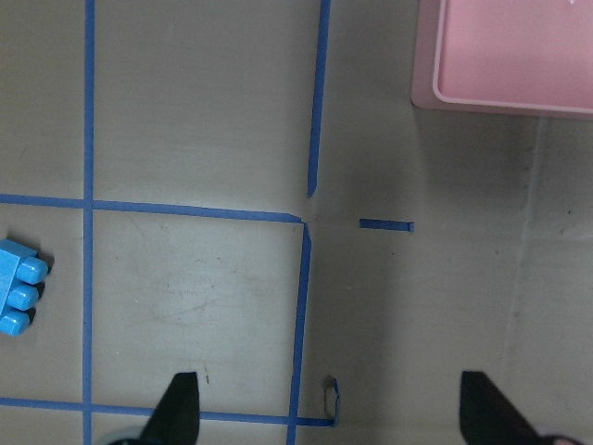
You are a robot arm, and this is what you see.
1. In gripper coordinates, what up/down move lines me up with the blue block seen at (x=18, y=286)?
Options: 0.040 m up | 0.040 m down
0.040 m down
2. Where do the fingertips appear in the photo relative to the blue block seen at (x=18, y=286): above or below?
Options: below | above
below
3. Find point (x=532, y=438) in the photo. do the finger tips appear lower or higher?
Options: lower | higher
higher
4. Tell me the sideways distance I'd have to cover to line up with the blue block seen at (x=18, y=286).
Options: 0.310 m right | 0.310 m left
0.310 m left
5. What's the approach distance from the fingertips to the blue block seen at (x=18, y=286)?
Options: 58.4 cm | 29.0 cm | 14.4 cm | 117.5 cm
29.0 cm
